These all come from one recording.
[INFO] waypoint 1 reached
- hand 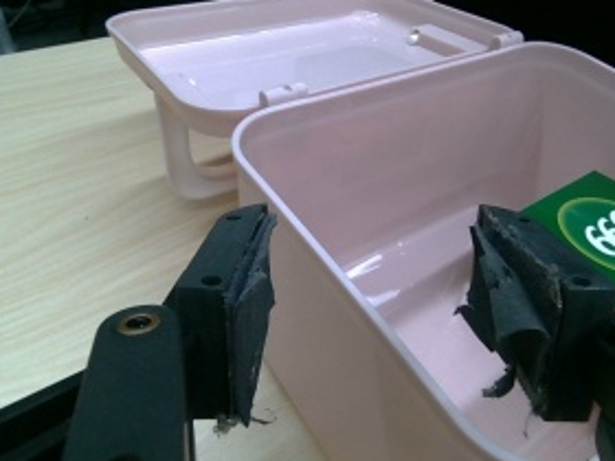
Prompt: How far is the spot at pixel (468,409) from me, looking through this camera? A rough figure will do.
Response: 24 centimetres

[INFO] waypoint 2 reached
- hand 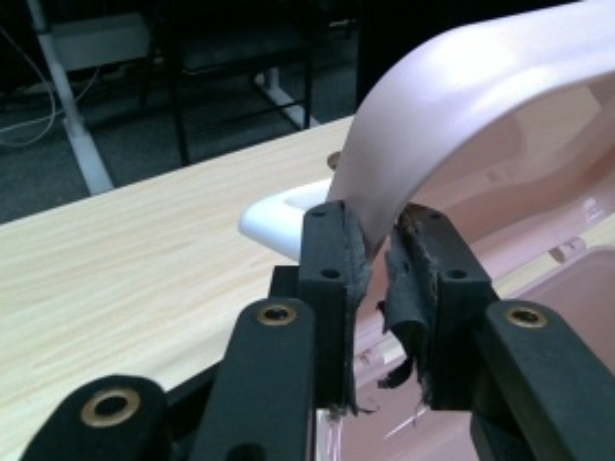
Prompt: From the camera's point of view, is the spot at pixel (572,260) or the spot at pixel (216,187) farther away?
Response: the spot at pixel (216,187)

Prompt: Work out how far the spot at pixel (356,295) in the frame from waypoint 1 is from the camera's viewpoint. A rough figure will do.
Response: 13 centimetres

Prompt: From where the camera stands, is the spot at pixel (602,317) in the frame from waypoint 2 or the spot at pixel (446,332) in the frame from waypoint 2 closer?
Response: the spot at pixel (446,332) in the frame from waypoint 2

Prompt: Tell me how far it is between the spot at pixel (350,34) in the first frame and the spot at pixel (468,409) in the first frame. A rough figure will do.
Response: 27 centimetres

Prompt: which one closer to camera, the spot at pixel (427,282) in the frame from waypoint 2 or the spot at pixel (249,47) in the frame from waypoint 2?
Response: the spot at pixel (427,282) in the frame from waypoint 2

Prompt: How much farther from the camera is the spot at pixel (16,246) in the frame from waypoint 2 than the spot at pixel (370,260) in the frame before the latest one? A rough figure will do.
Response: 14 centimetres

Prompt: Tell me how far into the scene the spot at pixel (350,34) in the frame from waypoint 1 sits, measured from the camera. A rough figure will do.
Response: 36 centimetres

